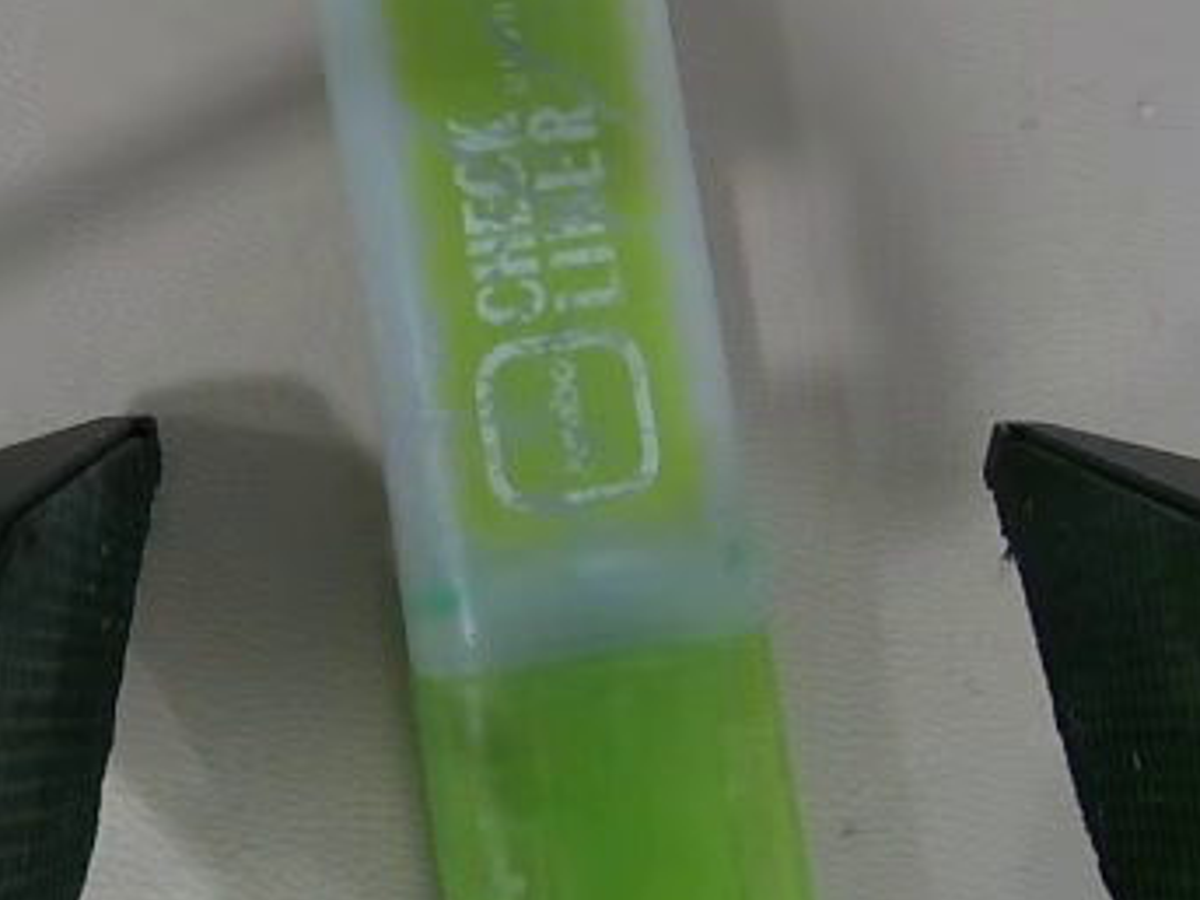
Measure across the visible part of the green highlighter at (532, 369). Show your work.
Real size ≈ 2.2 cm
Endpoints: (387, 393), (718, 340)
Size in pixels = √((718 - 387)² + (393 - 340)²) = 335 px
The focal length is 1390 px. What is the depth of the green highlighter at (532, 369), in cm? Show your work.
Distance = focal length · real size / size in pixels = 1390 · 2.2 / 335 = 9.1 cm
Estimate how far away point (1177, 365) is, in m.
0.114
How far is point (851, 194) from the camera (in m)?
0.112
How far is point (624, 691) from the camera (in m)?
0.088
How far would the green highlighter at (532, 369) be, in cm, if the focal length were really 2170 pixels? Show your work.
Distance = focal length · real size / size in pixels = 2170 · 2.2 / 335 = 14.3 cm
